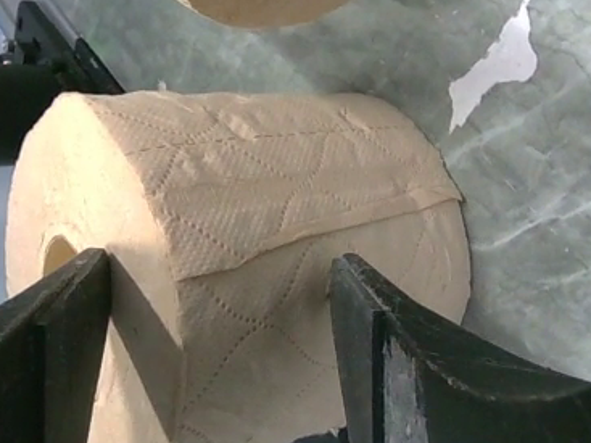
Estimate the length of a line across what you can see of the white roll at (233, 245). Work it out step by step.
True span: about 8.9 cm
Opposite edges: (182, 97), (300, 435)
Apparent span = sqrt((300 - 182)^2 + (435 - 97)^2) = 358 px
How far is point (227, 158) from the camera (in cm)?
14.8
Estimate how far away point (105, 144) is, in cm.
14.1
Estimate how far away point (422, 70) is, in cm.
20.0
